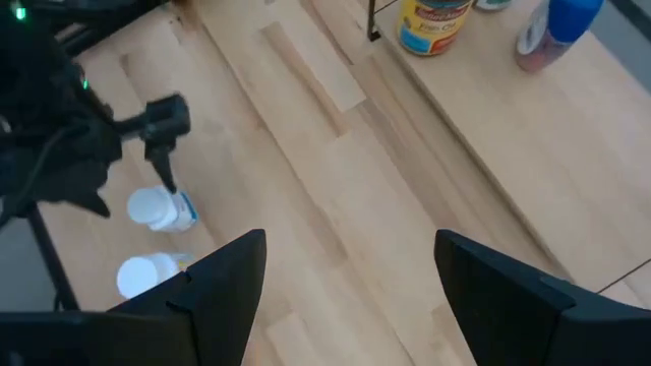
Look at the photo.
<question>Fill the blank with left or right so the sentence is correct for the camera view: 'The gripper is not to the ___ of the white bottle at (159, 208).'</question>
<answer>left</answer>
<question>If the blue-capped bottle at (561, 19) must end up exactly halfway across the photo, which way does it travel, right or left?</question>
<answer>left</answer>
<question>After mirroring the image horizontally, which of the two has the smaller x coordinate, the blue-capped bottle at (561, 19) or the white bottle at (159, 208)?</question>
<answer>the blue-capped bottle</answer>
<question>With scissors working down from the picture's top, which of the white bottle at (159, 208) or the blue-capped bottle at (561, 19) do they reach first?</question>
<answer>the blue-capped bottle</answer>
